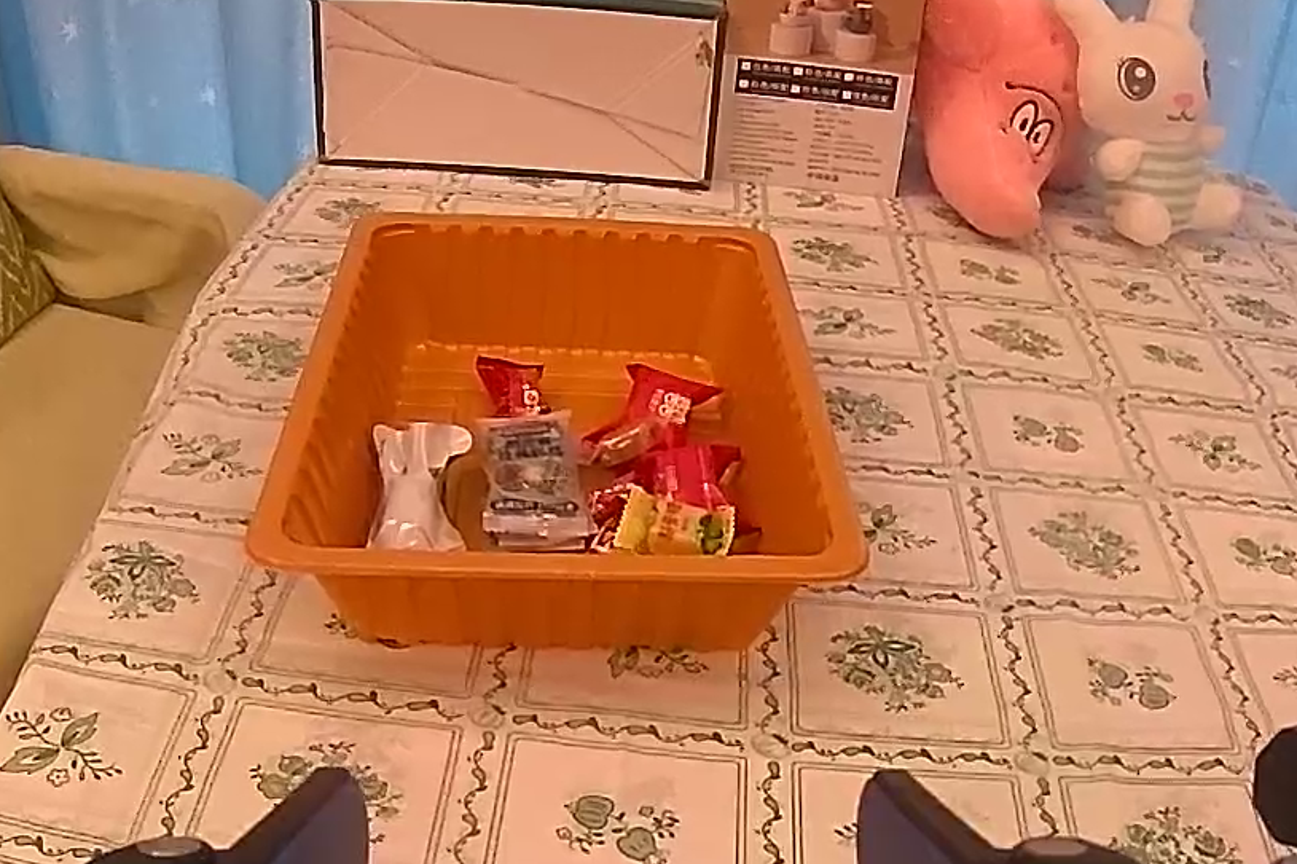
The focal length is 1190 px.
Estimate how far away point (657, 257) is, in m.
0.608
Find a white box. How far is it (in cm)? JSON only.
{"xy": [453, 51], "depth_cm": 75.5}
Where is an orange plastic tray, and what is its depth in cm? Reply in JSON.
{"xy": [426, 289], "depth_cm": 61.0}
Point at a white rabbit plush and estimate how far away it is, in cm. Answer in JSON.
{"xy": [1143, 74], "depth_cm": 72.7}
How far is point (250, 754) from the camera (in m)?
0.405
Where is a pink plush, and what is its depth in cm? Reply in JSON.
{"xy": [993, 51], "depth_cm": 76.7}
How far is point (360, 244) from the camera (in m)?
0.576
